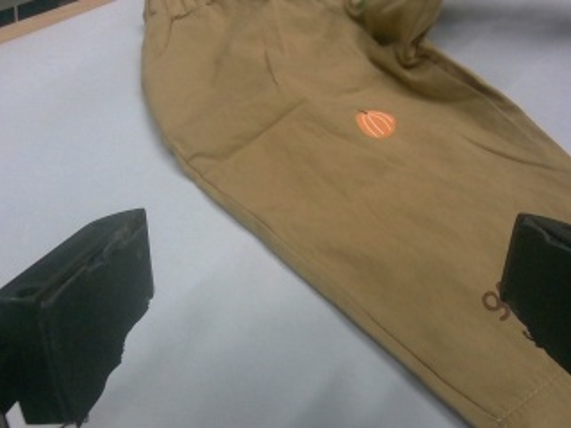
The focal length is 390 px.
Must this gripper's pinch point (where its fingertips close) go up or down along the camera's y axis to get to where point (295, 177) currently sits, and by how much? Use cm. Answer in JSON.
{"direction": "up", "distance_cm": 2.8}

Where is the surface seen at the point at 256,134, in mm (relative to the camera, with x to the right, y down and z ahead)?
(-18, -49, 241)

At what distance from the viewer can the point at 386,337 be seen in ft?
0.524

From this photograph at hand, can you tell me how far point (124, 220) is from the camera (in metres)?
0.084

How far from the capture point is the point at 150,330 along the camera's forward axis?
0.553 ft

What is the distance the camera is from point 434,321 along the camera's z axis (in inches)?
6.42

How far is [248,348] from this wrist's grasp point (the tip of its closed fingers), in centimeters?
7.3

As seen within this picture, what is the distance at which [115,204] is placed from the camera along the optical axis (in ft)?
0.716

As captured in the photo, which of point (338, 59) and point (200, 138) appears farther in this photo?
point (338, 59)

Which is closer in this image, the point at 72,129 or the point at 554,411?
the point at 554,411

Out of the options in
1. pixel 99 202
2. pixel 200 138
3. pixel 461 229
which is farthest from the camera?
pixel 200 138

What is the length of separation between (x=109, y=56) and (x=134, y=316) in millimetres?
314

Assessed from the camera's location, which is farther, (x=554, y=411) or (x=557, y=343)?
(x=554, y=411)

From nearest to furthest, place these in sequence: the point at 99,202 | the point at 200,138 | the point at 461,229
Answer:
the point at 461,229 → the point at 99,202 → the point at 200,138

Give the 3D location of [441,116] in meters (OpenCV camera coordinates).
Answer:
(0.102, -0.064, 0.251)

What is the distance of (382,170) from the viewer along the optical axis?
0.726 ft

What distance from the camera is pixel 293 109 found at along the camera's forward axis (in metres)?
0.253

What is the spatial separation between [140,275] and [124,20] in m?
0.374

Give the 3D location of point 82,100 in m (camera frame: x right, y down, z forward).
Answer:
(-0.150, -0.084, 0.287)

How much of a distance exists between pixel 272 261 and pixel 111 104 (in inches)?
7.22

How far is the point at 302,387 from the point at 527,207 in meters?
0.147

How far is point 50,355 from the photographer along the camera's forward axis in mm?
61

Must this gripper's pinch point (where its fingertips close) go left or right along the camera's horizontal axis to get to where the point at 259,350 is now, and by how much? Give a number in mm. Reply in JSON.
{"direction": "left", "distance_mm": 22}

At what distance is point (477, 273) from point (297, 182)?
4.01 inches

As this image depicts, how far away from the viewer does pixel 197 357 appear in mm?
160

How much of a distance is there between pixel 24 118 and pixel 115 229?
258 millimetres

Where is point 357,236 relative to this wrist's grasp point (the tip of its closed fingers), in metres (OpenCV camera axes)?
(0.025, 0.004, 0.080)
